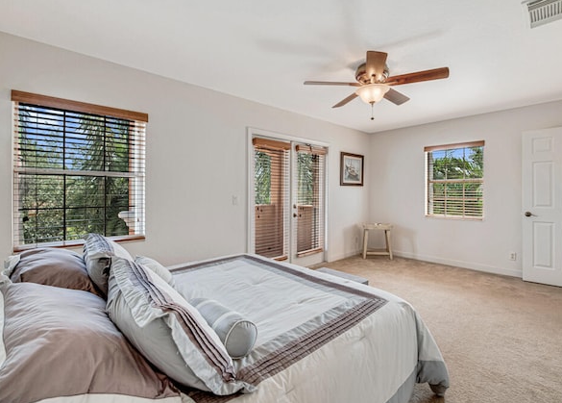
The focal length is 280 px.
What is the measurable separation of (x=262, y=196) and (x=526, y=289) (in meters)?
3.64

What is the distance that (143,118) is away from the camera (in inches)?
112

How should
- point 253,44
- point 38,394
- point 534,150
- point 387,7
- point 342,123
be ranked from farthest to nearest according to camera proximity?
point 342,123, point 534,150, point 253,44, point 387,7, point 38,394

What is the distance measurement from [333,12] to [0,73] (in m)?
2.56

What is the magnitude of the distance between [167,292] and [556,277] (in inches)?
189

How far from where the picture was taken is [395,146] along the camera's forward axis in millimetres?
5328

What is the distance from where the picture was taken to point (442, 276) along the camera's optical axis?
4.08m

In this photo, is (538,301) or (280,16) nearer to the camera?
(280,16)

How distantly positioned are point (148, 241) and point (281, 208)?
192 centimetres

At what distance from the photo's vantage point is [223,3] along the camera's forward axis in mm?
1846

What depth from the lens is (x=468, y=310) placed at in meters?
2.95

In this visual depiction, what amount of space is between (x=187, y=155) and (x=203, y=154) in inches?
7.3

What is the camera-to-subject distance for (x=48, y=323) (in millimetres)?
828

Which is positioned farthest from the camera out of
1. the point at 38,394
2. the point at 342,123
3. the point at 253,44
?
the point at 342,123

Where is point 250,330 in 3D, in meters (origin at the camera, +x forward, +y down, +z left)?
(1.10, 0.49, 0.12)

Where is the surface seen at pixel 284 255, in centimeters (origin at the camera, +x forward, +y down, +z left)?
(426, 81, -6)

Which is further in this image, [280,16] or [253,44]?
[253,44]

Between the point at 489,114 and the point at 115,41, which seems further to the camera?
the point at 489,114

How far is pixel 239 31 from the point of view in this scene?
7.07ft

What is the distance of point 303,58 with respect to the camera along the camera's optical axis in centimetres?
254

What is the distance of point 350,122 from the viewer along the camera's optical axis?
4874mm

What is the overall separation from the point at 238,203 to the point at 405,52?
244cm

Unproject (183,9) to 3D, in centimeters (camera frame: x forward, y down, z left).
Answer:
(191, -132, 66)
